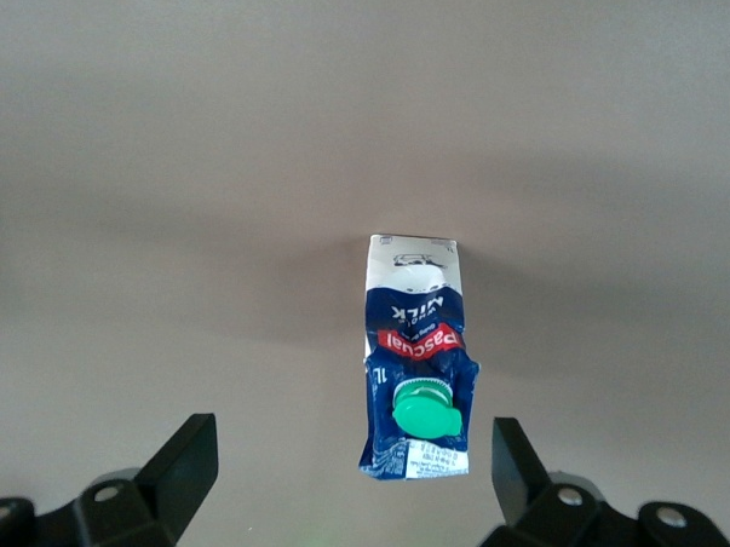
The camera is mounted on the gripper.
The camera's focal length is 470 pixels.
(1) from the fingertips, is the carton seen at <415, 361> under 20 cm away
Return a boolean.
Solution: True
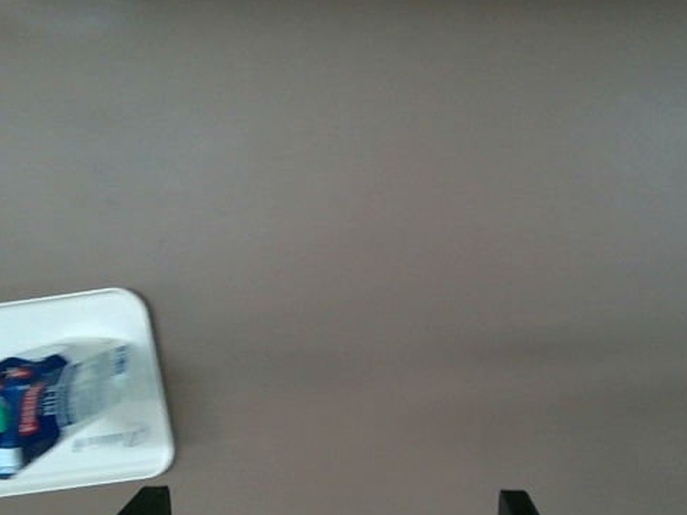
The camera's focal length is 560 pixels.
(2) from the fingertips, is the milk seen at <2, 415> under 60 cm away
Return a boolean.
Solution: True
